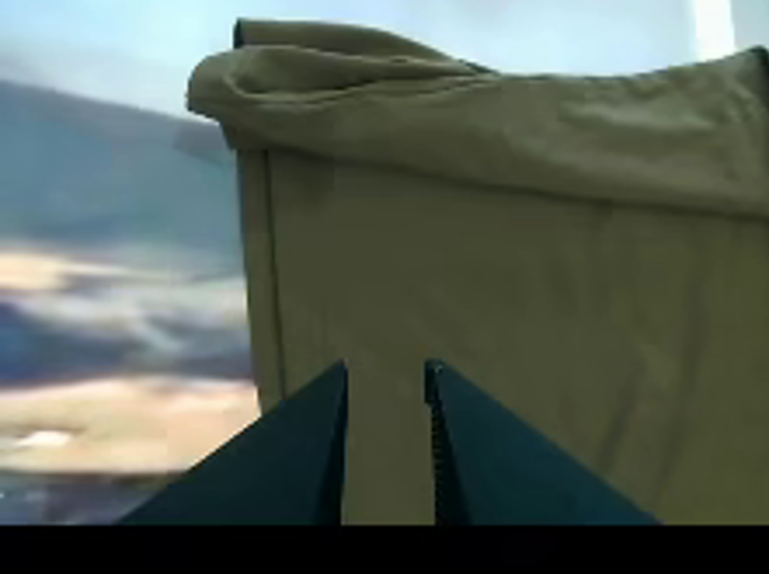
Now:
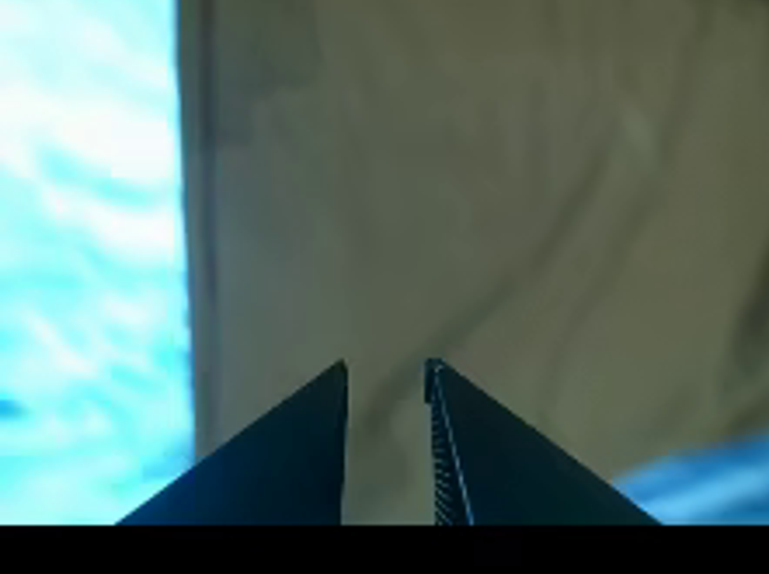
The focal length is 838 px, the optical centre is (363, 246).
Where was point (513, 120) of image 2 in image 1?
[551, 380]
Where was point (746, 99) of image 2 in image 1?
out of view
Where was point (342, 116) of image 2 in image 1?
[401, 400]
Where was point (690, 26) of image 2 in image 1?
[702, 273]
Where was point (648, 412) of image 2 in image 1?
out of view
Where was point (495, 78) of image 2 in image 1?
[530, 347]
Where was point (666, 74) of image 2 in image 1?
[687, 318]
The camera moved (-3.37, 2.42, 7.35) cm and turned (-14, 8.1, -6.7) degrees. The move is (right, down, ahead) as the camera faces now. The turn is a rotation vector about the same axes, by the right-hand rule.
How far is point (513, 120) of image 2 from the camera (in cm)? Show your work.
In image 1: (551, 380)
Lens distortion: small
With the camera's turn undone = (551, 380) rotated by (14, -8.1, 6.7) degrees = (423, 187)
Parallax in x = 423 - 513 = -90 px
Pixels from centre = 423 - 363 = 60 px
Depth = (focal length * move right - pixels from centre * move ahead) / parallax = (838 * (-3.37) - 60 * 7.35) / (-90) = (-2824.06 - 441) / (-90) = -3265.06 / (-90) = 36.3 cm
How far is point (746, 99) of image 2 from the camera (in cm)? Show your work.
In image 1: out of view, so can't triangulate
Depth ≈ 42.1 cm
